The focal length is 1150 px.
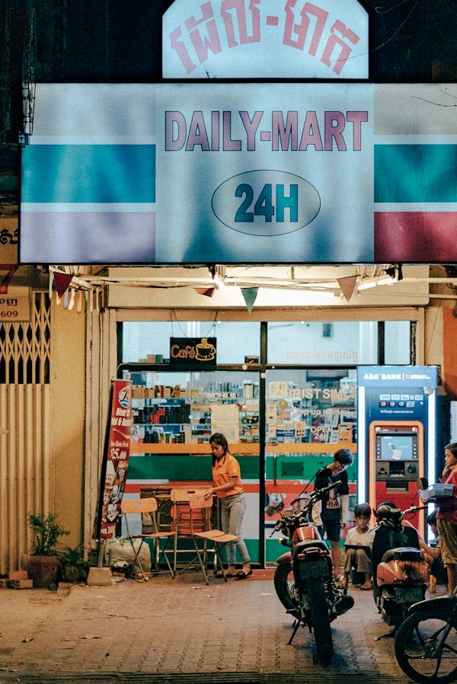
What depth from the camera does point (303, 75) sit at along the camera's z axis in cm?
1292

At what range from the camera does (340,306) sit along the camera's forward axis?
48.8 ft

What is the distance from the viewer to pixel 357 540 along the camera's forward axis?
12760 mm

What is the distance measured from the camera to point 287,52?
12.9 m

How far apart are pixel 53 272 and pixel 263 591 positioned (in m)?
4.57

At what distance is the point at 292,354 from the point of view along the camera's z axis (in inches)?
591

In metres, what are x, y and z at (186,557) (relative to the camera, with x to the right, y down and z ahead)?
(-0.55, 2.82, 15.10)

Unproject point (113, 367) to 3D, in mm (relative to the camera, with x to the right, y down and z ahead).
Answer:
(-1487, 330, 14941)

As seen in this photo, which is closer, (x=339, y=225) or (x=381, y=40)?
(x=339, y=225)

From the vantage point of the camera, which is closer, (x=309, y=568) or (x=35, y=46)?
(x=309, y=568)

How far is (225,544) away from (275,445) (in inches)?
56.0

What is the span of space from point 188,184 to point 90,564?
535 centimetres

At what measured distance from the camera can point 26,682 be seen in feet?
32.6

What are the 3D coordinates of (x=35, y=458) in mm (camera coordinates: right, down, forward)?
(-2447, 1472, 14650)

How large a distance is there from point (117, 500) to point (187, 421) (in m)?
1.40

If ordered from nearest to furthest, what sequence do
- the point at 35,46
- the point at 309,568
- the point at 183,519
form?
1. the point at 309,568
2. the point at 35,46
3. the point at 183,519

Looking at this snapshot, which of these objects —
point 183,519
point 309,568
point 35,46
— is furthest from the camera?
point 183,519

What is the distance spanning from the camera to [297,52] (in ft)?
42.5

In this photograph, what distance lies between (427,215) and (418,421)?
3369 mm

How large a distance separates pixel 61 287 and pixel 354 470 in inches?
177

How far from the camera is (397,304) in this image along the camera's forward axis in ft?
48.3

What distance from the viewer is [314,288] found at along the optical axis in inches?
554
